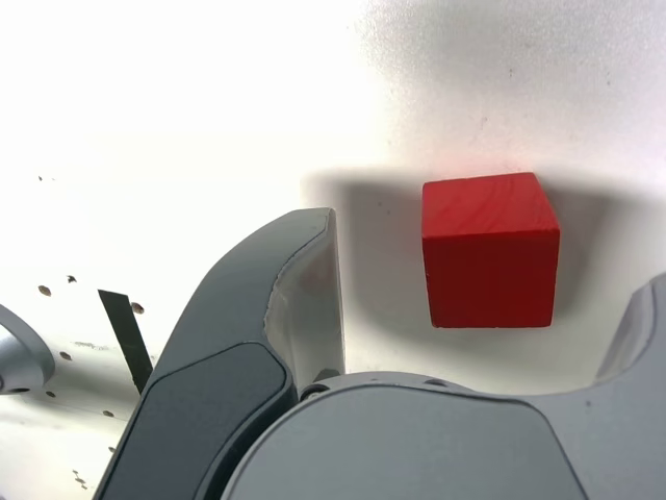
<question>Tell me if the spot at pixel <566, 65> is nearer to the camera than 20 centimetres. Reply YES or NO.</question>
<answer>YES</answer>
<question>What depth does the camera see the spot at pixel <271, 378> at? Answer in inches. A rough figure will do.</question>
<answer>3 inches</answer>
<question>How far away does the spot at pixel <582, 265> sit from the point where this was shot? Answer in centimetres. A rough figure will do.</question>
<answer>17 centimetres</answer>
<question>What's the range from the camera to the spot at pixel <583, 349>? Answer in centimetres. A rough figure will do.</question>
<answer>19 centimetres</answer>
